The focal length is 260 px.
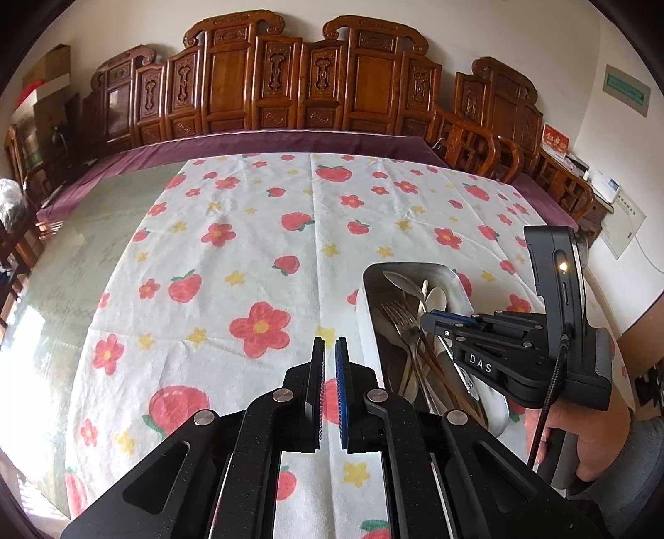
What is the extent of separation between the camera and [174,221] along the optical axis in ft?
1.259

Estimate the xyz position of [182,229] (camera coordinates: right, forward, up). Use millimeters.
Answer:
(-249, 370, 88)

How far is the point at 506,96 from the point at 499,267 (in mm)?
1378

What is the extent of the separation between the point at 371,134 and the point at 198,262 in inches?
42.31

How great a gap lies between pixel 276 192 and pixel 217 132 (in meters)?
0.931

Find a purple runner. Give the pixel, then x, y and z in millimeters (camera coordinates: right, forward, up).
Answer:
(269, 139), at (-259, 928, 598)

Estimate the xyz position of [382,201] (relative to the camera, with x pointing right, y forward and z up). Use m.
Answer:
(0.098, 0.466, 0.155)

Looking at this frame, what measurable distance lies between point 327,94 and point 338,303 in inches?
44.35

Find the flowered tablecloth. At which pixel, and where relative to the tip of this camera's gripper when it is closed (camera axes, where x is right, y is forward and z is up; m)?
[248, 232], offset (-0.127, 0.244, 0.111)

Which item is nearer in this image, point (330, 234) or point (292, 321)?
point (292, 321)

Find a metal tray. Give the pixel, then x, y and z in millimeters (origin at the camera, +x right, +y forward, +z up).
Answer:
(457,282), at (149, 278, 0)

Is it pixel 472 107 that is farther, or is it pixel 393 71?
pixel 472 107

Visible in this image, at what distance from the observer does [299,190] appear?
46.3cm

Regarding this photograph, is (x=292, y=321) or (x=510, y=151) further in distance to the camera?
(x=510, y=151)

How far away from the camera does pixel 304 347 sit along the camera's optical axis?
0.266m

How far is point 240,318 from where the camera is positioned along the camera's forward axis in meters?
0.281

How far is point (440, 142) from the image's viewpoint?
994mm

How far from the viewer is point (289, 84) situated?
92.1cm

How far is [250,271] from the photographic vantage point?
325 millimetres

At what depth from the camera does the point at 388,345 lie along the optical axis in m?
0.253
